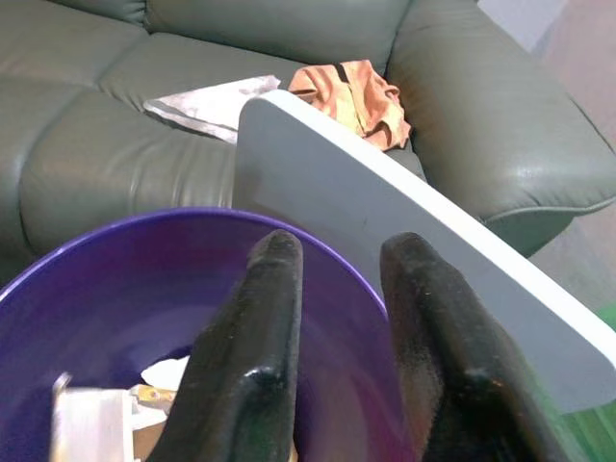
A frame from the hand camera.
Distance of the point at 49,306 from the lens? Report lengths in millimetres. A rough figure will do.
~277 mm
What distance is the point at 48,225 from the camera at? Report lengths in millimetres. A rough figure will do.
~504 mm
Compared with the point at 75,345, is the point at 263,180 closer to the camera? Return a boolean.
False
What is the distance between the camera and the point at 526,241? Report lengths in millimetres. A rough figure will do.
~580 mm
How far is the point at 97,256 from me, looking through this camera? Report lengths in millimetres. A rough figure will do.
~292 mm
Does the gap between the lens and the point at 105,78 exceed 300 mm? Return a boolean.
True
